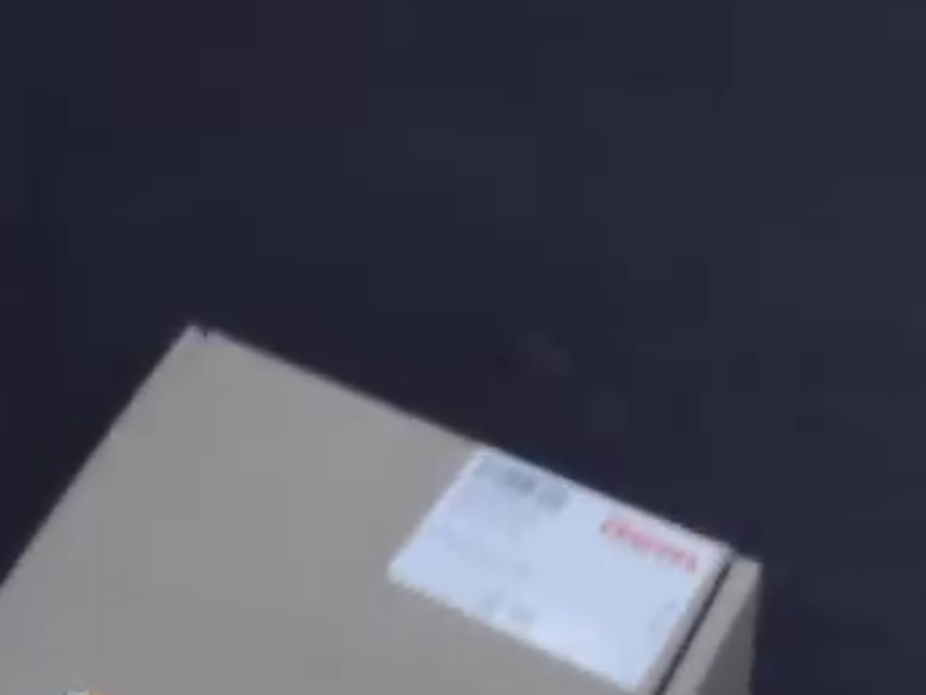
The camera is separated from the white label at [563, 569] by 35 cm.
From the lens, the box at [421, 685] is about 34 cm away.
